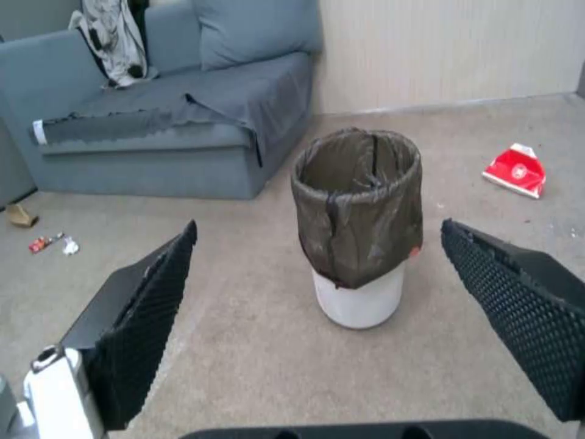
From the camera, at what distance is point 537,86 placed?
140.3cm

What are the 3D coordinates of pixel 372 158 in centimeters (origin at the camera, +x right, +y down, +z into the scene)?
(18.1, -11.0, 67.9)

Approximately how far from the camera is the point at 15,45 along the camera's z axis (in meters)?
1.50

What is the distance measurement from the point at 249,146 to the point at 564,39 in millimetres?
1417

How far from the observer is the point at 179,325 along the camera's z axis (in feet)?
2.43

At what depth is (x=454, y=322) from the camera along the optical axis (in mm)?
599

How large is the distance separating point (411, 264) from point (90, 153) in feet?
4.74

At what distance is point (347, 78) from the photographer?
1643 mm

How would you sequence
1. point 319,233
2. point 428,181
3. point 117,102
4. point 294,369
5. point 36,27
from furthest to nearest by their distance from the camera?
point 36,27
point 117,102
point 428,181
point 294,369
point 319,233

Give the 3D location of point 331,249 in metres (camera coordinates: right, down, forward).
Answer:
(0.066, 0.033, 0.502)

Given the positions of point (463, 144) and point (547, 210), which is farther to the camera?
point (463, 144)

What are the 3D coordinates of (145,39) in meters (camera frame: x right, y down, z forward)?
(-0.879, -0.824, 1.783)

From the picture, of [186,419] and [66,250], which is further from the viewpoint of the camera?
[66,250]

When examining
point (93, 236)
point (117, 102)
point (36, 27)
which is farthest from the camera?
point (36, 27)

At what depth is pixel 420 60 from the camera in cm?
150.0

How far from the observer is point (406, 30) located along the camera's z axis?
1.46 m

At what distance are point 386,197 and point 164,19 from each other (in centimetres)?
173.3

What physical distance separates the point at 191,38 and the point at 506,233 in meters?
1.67

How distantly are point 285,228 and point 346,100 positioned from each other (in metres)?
0.95

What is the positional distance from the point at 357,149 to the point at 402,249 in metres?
0.23

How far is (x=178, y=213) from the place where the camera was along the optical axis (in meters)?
1.22

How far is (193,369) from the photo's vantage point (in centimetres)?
63.6

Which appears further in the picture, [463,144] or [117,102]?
[117,102]
